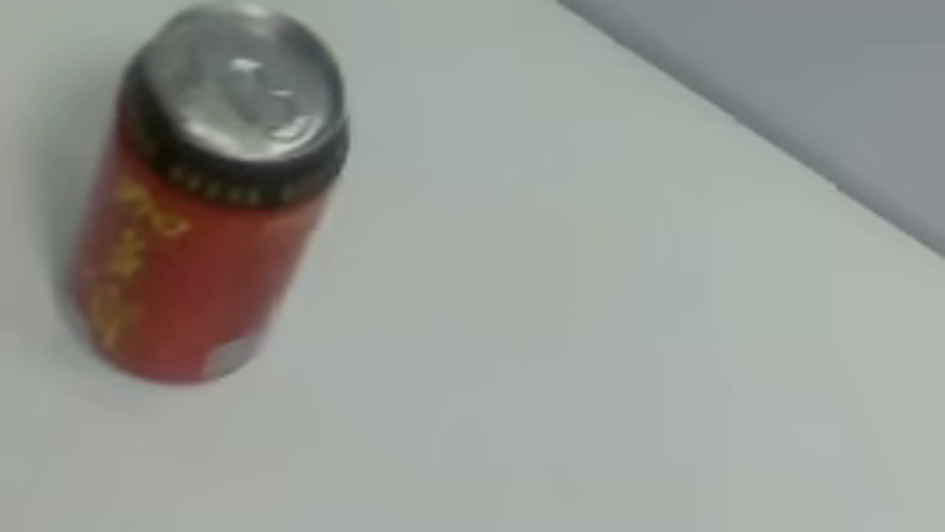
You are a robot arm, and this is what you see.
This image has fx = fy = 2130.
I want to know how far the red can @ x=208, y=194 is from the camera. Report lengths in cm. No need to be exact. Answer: I'd estimate 56 cm.
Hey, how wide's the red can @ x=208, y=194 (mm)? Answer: About 60 mm across.
